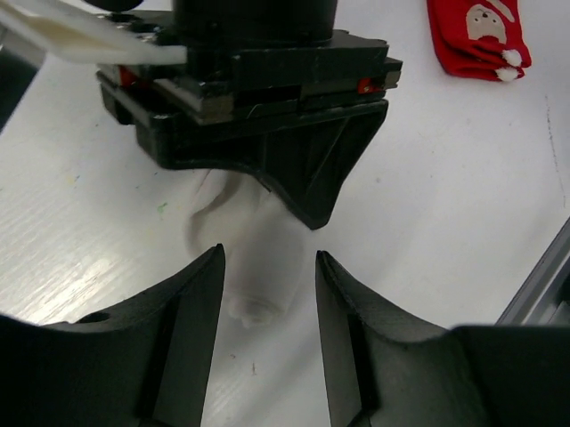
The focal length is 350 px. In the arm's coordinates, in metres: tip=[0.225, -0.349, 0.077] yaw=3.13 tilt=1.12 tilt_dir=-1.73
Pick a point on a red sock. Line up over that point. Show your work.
Red sock: at (484, 28)
Going straight down, the gripper lands at: (244, 266)
Error right in the picture: about 0.182 m
Error up in the picture: about 0.193 m
Picture right, in the arm's axes = (cos(yaw), sin(yaw)) = (cos(3.13), sin(3.13)) = (-1.000, 0.012)
Picture up, in the arm's axes = (-sin(yaw), cos(yaw)) = (-0.012, -1.000)
Move = error right * picture right + error up * picture up = 0.182 * (-1.000, 0.012) + 0.193 * (-0.012, -1.000) = (-0.184, -0.191) m
Goal = tip + move = (0.225, -0.349) + (-0.184, -0.191) = (0.041, -0.540) m
Length of the move = sqrt((-0.184)^2 + (-0.191)^2) = 0.265 m
Lined up before moving (within 0.02 m)? 0.265 >= 0.02, so no
